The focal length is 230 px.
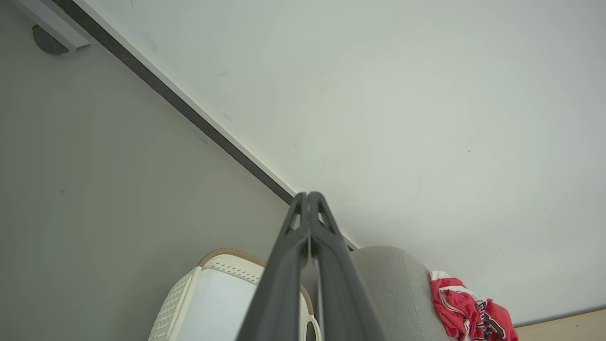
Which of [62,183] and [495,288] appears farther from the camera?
[495,288]

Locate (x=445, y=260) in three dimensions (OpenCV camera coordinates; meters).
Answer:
(0.640, 0.361, 1.031)

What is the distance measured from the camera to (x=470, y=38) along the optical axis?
51.4cm

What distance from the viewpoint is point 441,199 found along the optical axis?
0.815m

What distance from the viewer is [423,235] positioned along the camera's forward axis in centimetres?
93.9

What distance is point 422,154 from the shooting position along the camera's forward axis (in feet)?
2.337

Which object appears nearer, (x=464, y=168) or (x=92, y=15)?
(x=92, y=15)

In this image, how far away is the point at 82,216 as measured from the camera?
407 mm

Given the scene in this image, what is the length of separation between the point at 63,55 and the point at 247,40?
16.80 inches

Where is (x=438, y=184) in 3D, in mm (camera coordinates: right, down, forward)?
(453, 16, 777)

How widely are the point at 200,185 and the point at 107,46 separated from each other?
1.459ft

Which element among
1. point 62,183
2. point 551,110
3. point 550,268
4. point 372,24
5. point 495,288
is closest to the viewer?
point 62,183

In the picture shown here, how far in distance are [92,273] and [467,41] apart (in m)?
0.891

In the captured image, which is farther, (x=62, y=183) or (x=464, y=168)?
(x=464, y=168)

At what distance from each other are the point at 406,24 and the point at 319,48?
0.201 metres

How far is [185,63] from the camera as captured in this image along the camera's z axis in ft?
2.016

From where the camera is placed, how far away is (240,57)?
0.593 meters

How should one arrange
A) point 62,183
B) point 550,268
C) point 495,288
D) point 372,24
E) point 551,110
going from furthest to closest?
point 495,288 → point 550,268 → point 551,110 → point 372,24 → point 62,183

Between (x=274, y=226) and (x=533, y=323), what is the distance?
1.747 meters

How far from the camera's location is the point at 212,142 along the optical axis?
2.462ft

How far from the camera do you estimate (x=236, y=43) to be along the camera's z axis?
1.878 feet

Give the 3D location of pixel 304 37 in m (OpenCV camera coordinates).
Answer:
(0.001, -0.343, 0.549)

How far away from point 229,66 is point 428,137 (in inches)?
23.29
